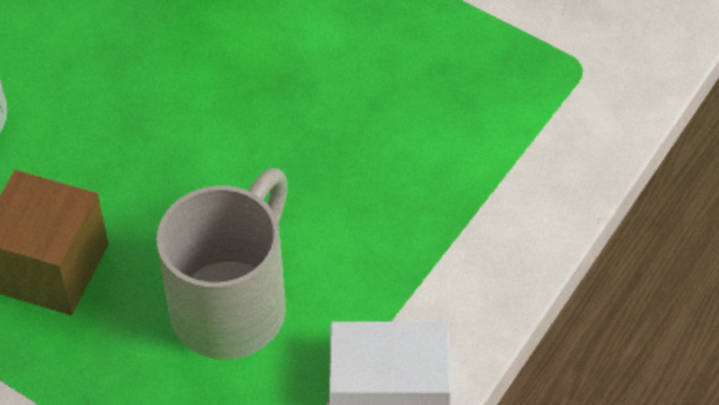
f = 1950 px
Report the depth value at the block at (390, 370).
(1) 757 mm (2) 1074 mm (3) 533 mm
Answer: 2
Pick the nearer of pixel (553, 402) and pixel (84, 264).
(1) pixel (553, 402) (2) pixel (84, 264)
Answer: 2
how far away is pixel (258, 309) from the camera in this shot
(1) 1084 mm (2) 2039 mm
Answer: 1
Measure the straight-line distance from the block at (390, 370) to pixel (511, 72).
(1) 174 mm (2) 247 mm (3) 123 mm (4) 87 mm
Answer: 2
Please tell me the depth of pixel (24, 190) as seen from the camera.
(1) 1120 mm (2) 2182 mm
Answer: 1
what depth is pixel (235, 182) at
(1) 2505 mm (2) 5297 mm (3) 1185 mm
Answer: 3
what depth is pixel (378, 75) at
(1) 877 mm (2) 446 mm (3) 1231 mm (4) 625 mm
Answer: 3
